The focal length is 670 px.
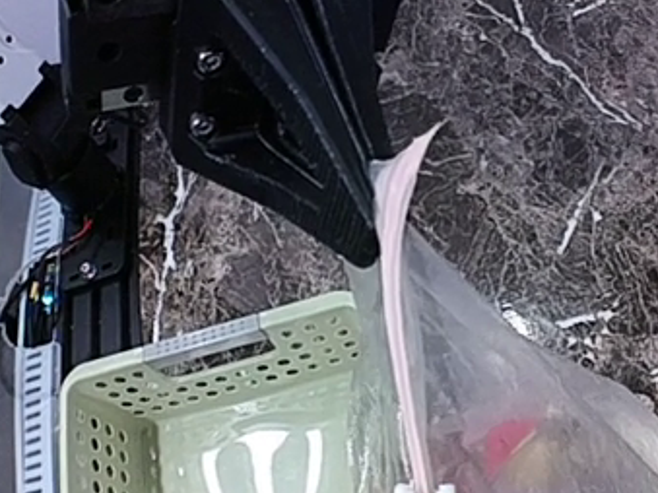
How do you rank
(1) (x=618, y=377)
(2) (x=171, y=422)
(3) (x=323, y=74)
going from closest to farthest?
(3) (x=323, y=74), (1) (x=618, y=377), (2) (x=171, y=422)

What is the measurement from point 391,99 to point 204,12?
436mm

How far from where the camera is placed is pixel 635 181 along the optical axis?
0.454m

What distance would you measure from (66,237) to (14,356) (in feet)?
0.387

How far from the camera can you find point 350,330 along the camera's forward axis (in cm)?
40.2

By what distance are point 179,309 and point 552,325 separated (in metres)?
0.281

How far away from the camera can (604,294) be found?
1.371 ft

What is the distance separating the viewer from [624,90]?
1.645ft

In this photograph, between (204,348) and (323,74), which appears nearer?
(323,74)

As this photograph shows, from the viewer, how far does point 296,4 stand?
0.148 m

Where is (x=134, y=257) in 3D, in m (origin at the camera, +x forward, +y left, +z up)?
(0.559, 0.167, -0.010)

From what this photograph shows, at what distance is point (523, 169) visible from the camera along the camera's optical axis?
49.0 centimetres

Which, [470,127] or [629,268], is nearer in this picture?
[629,268]

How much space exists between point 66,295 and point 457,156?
35.4cm

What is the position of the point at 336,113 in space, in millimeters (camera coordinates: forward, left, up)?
(144, -2, 29)

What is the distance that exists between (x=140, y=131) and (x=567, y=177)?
1.350ft

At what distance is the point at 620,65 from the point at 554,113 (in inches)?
3.22

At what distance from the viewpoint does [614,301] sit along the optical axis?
413mm

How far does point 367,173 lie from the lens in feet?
0.464

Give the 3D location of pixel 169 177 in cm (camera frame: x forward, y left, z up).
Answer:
(59.8, 14.6, 6.1)

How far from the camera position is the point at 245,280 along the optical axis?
510 millimetres

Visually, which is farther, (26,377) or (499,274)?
(26,377)

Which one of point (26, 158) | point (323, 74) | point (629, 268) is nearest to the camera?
point (323, 74)
